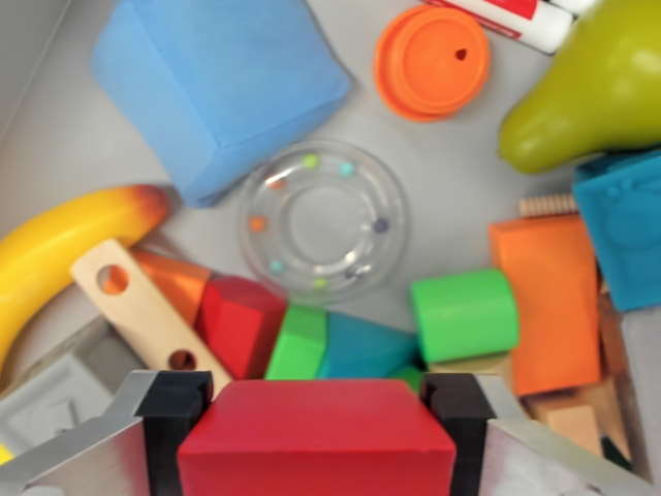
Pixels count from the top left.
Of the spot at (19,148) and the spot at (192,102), the spot at (19,148) is lower.
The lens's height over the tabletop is ten inches.
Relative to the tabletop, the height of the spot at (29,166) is zero inches.
